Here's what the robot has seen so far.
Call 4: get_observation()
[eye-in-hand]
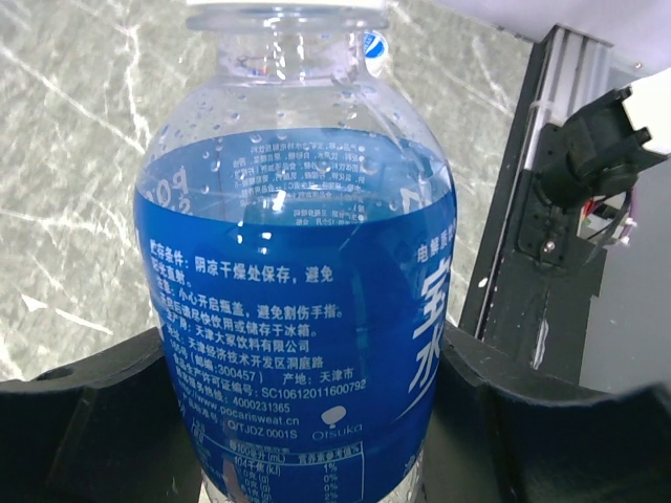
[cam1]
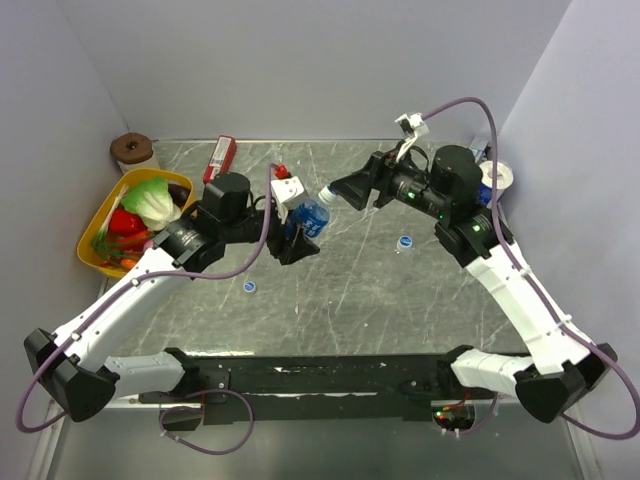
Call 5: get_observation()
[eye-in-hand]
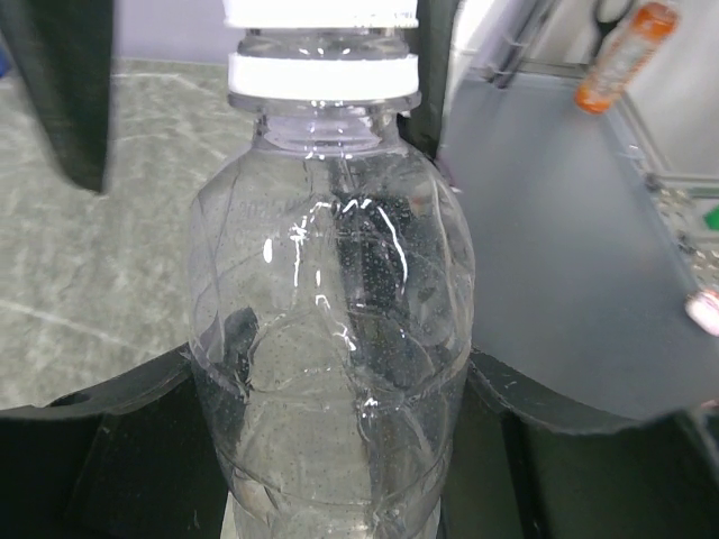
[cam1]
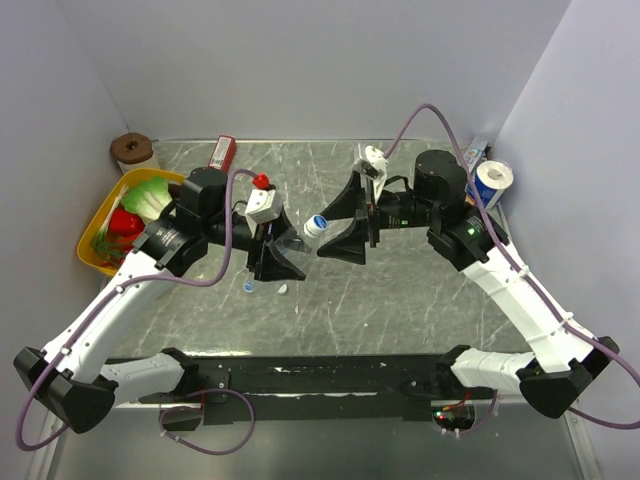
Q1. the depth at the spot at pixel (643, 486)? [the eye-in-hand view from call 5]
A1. Its depth is about 4.0 centimetres.

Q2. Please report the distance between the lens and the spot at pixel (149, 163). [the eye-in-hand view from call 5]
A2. The depth is 56.3 centimetres.

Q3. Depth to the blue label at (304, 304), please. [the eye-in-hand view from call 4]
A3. 6.0 centimetres, roughly.

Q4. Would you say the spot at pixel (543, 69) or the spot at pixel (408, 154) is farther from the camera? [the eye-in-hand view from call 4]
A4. The spot at pixel (543, 69) is further away.

